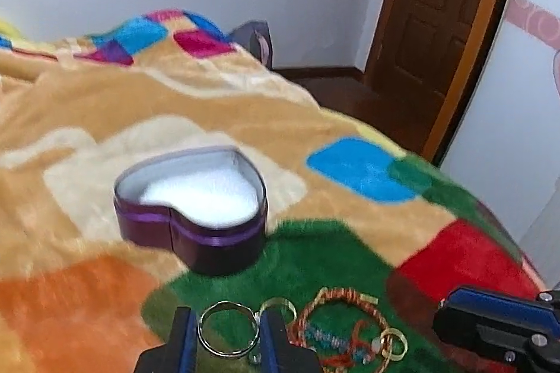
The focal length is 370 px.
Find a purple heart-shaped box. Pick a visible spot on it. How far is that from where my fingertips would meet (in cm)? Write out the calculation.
Where the fingertips would meet: pixel (229, 323), depth ≈ 13.1 cm
Purple heart-shaped box: pixel (200, 205), depth ≈ 24.0 cm
Forward = object depth - fingertip depth = 24.0 - 13.1 = 10.9 cm
Right of the fingertips ≈ -1.9 cm
Down from the fingertips ≈ -5.0 cm
Straight-line distance = √(forward² + right² + down²) = √(10.9² + (-1.9)² + (-5.0)²) = 12.1 cm
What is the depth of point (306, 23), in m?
1.750
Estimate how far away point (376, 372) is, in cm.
17.0
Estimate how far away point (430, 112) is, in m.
1.736
